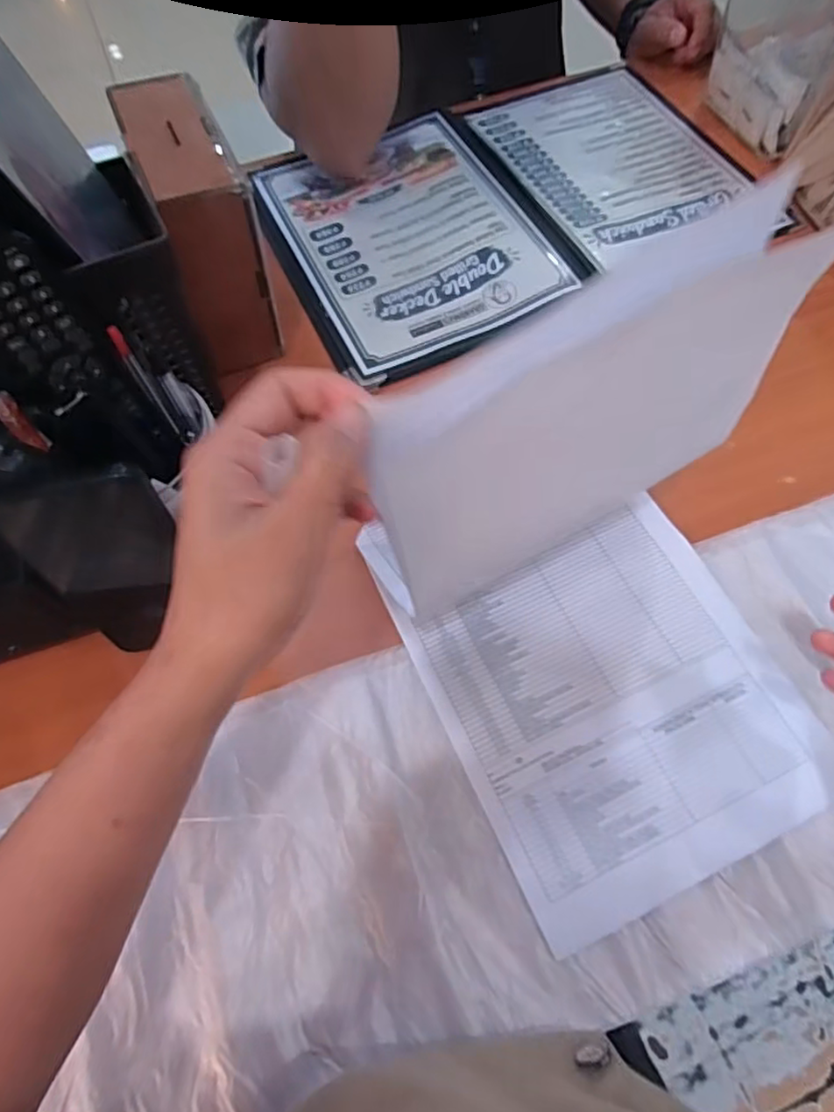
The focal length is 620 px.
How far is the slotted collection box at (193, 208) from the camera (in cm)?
49.0
